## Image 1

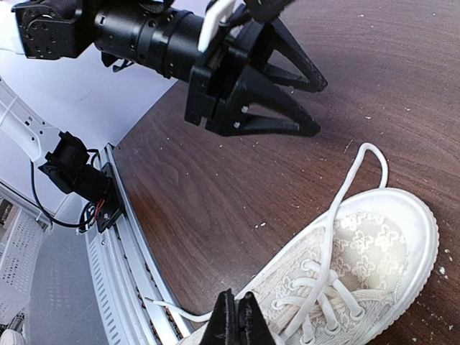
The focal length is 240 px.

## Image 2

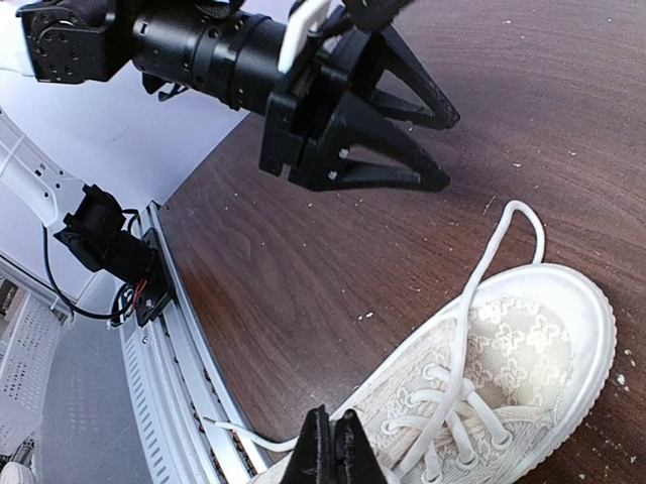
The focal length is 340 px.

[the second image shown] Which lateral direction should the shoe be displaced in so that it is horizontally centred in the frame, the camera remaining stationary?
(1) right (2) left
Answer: (2)
